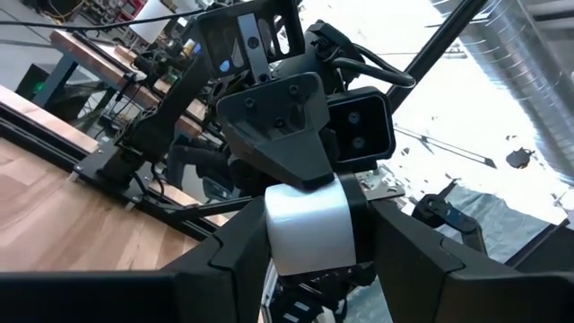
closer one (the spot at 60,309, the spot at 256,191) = spot at 60,309
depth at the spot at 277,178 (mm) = 121
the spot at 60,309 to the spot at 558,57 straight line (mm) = 3544
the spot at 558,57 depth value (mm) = 2499
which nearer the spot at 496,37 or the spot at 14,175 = spot at 14,175
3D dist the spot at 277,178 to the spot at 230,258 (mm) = 60
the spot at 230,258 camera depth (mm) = 64
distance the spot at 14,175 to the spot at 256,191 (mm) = 451
